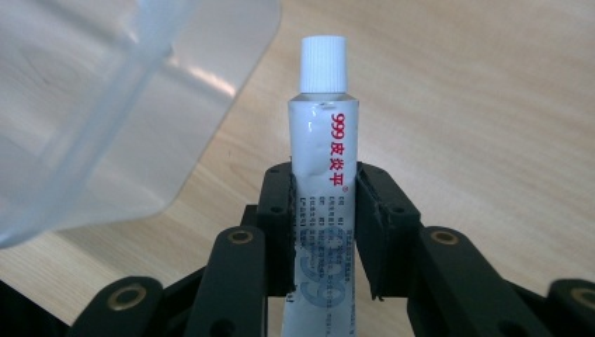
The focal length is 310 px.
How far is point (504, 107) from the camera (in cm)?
18.6
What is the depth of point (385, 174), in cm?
9.5
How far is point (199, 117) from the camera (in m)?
0.194
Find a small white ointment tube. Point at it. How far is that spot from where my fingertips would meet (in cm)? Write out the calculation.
Where the fingertips would meet: pixel (321, 186), depth ≈ 11.2 cm
Small white ointment tube: pixel (319, 315), depth ≈ 9.6 cm
Ahead = object depth - fingertip depth = 9.6 - 11.2 = -1.6 cm
Right of the fingertips ≈ -0.2 cm
Down from the fingertips ≈ 4.0 cm
Total distance = √(ahead² + right² + down²) = √((-1.6)² + (-0.2)² + 4.0²) = 4.3 cm
